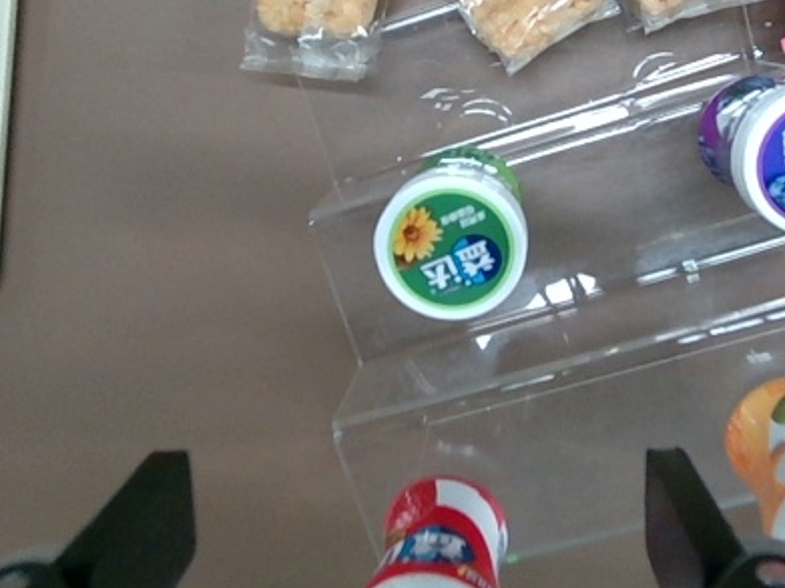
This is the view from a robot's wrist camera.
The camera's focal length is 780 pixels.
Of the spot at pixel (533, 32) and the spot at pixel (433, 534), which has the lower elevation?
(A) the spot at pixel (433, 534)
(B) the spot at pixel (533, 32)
(B) the spot at pixel (533, 32)
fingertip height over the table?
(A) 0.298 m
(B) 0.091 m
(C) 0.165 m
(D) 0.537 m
(A) 0.298 m
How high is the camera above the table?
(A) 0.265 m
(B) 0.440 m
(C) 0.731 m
(B) 0.440 m
